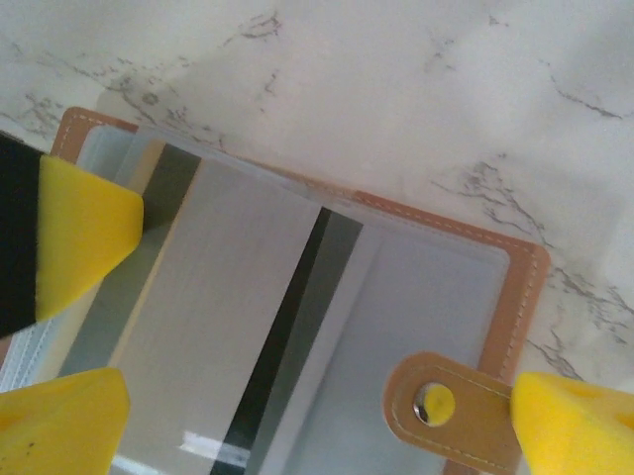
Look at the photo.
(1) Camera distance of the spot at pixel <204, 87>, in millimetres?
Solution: 129 mm
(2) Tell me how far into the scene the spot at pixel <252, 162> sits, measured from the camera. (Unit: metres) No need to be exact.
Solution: 0.13 m
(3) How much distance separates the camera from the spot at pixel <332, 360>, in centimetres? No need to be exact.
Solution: 11 cm
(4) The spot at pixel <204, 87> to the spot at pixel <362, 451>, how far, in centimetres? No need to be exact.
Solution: 12 cm
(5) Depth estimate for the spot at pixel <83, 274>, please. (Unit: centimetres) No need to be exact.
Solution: 9 cm
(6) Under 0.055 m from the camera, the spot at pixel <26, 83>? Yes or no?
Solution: no
